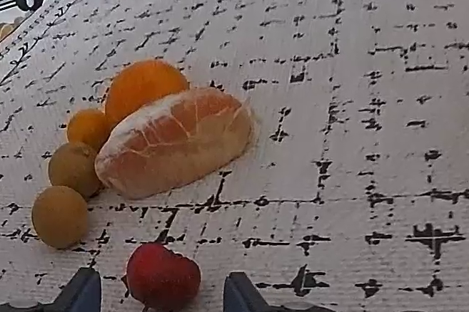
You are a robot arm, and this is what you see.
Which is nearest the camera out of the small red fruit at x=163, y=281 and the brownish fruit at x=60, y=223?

small red fruit

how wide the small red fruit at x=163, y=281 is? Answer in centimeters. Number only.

2.6

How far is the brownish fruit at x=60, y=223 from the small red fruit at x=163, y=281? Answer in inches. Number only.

2.6

